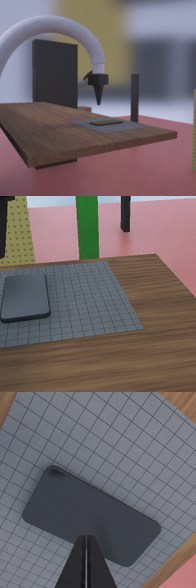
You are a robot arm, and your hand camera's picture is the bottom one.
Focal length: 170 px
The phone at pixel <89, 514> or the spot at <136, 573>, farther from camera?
Probably the spot at <136, 573>.
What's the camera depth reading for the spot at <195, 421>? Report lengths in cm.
Somewhere near 17.6 cm.
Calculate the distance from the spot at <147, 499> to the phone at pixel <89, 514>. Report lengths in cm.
7.0 cm or so.
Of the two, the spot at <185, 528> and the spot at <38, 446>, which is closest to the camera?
That's the spot at <38, 446>.
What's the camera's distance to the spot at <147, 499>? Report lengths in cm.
Approximately 20.0 cm.
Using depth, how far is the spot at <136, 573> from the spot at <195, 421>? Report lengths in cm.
About 20.3 cm.
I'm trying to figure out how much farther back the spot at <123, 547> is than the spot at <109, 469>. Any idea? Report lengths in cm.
Close to 2.9 cm.
